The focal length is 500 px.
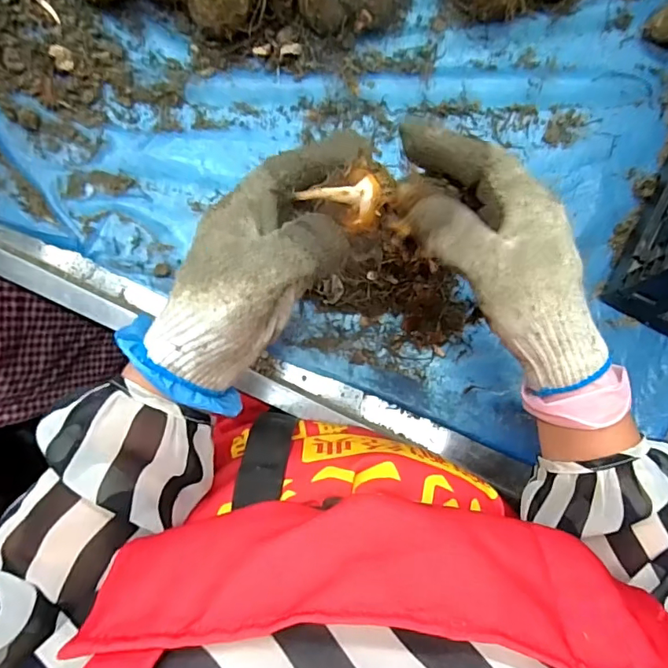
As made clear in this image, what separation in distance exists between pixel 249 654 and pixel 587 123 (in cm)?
49.0

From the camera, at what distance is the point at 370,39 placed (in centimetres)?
45.6

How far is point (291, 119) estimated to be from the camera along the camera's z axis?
0.46 m

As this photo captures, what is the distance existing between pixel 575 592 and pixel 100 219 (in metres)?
0.45

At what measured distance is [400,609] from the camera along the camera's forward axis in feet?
0.57

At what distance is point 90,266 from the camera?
1.512 feet

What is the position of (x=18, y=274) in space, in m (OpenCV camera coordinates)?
(-0.240, -0.042, 0.443)

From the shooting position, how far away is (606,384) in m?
0.27

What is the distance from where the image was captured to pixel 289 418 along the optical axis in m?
0.41

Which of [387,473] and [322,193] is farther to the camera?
[387,473]

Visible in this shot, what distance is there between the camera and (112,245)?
45.7 centimetres

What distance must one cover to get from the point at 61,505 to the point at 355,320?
25.0 cm

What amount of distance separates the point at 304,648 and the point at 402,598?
40mm

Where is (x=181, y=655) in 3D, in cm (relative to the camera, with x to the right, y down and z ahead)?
(-5.3, 11.6, 17.9)

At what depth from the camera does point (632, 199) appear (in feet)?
1.45

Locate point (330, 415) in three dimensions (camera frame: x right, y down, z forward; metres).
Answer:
(0.000, 0.072, 0.432)

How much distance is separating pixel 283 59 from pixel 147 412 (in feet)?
1.03

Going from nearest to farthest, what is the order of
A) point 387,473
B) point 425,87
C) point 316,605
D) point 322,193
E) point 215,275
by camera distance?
1. point 316,605
2. point 322,193
3. point 215,275
4. point 387,473
5. point 425,87

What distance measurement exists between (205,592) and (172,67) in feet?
1.38

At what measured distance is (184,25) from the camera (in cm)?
46.3

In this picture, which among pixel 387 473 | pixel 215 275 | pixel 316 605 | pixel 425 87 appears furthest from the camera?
pixel 425 87

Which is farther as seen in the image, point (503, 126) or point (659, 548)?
point (503, 126)

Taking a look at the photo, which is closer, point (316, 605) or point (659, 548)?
point (316, 605)
